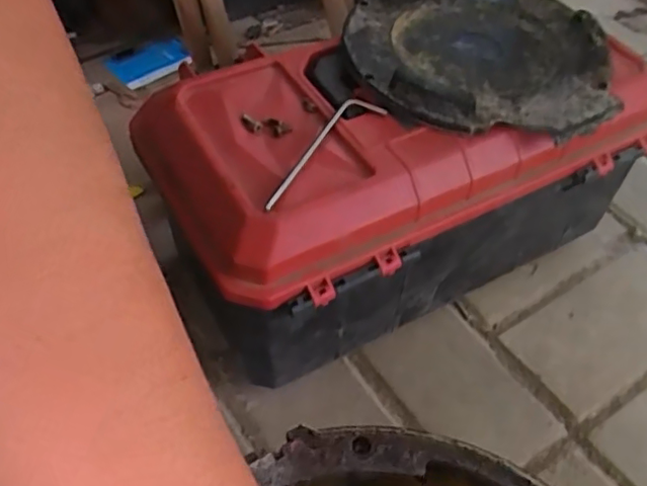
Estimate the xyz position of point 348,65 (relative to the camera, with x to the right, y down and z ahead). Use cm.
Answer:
(1.7, -12.0, 42.7)

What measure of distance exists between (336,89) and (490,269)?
0.191 m

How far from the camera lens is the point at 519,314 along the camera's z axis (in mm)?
520

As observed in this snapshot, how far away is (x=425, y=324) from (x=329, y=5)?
37.3 centimetres

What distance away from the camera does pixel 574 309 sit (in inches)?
20.57

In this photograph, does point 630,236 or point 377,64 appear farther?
point 630,236

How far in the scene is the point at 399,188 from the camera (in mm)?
374

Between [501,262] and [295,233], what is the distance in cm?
22.0

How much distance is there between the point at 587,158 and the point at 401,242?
15.8cm

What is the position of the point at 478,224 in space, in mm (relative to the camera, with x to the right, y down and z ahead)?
(105, -13, 420)

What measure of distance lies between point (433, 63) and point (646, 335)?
28.3 centimetres

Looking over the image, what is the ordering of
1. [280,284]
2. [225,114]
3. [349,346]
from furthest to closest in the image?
[349,346] → [225,114] → [280,284]

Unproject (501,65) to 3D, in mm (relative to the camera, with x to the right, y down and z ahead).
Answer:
(127, -127, 446)

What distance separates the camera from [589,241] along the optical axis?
562 millimetres

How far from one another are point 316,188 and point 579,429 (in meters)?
0.269

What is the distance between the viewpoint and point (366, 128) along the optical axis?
399 mm

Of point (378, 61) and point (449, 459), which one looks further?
point (378, 61)

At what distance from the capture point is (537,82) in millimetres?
426

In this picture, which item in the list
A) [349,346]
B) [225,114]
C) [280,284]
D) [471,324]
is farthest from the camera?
[471,324]

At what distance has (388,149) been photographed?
1.250 ft

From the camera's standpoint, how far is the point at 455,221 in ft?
1.302

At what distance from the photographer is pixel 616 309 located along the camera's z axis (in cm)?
52.7

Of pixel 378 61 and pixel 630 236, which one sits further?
pixel 630 236
